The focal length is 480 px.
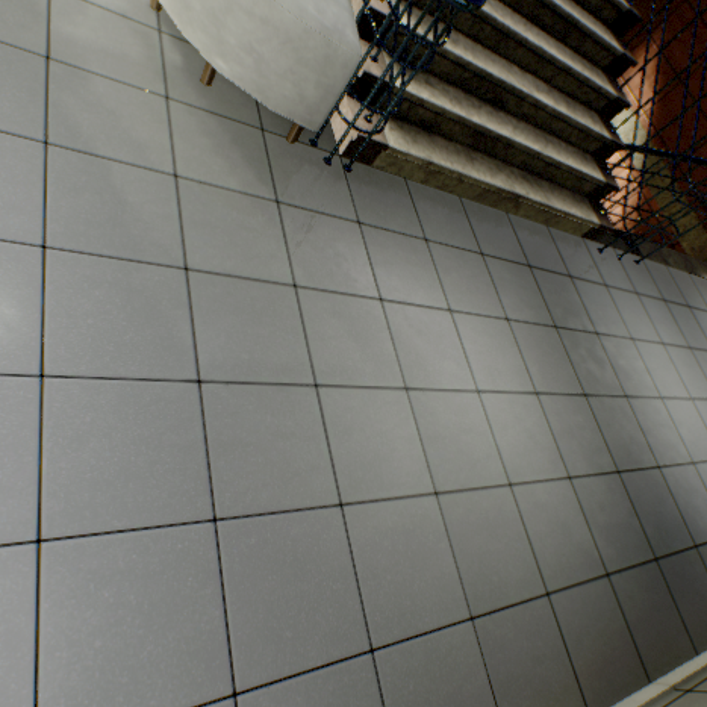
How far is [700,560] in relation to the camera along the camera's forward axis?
3017mm

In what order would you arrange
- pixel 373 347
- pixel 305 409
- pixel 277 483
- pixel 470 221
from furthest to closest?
pixel 470 221 → pixel 373 347 → pixel 305 409 → pixel 277 483

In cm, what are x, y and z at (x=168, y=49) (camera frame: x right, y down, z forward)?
(-96, -155, 253)

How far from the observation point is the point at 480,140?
11.5ft

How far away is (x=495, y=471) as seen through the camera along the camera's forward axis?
239cm

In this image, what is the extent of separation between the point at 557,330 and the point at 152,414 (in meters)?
2.75

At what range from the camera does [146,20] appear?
2.54 meters

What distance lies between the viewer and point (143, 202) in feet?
6.50

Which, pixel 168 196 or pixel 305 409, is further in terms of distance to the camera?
pixel 168 196

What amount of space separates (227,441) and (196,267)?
29.6 inches

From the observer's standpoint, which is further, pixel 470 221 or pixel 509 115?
pixel 509 115

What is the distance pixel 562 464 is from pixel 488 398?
1.87 ft

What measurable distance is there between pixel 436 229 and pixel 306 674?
2.54m

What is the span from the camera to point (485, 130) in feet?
11.2

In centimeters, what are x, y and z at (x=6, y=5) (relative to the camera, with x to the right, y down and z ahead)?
(-149, -149, 208)

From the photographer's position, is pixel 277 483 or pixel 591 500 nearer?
pixel 277 483

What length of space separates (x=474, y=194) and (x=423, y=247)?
2.84 feet

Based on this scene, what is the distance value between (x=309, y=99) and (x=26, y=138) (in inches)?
50.8

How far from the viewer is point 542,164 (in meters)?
3.88

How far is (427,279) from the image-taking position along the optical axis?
2.84m

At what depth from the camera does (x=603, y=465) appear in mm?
2926

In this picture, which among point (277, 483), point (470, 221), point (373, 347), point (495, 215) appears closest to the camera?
point (277, 483)

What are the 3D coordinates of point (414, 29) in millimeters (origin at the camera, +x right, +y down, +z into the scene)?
(259, -1435, 2285)
